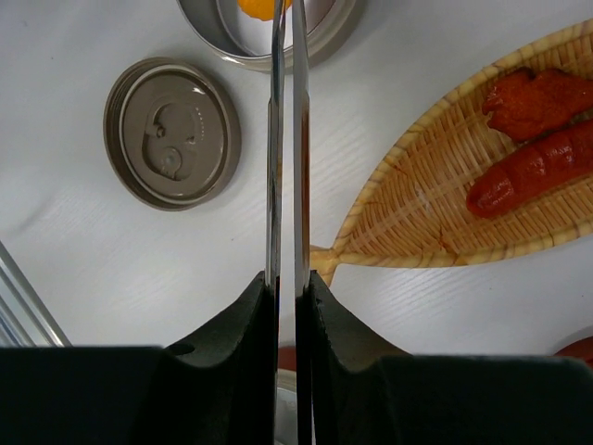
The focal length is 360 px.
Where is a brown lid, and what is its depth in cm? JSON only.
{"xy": [171, 129], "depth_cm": 28.9}
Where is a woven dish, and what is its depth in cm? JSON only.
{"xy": [409, 220], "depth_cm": 23.8}
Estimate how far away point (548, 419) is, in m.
0.030
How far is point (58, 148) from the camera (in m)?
0.335
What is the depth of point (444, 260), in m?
0.218
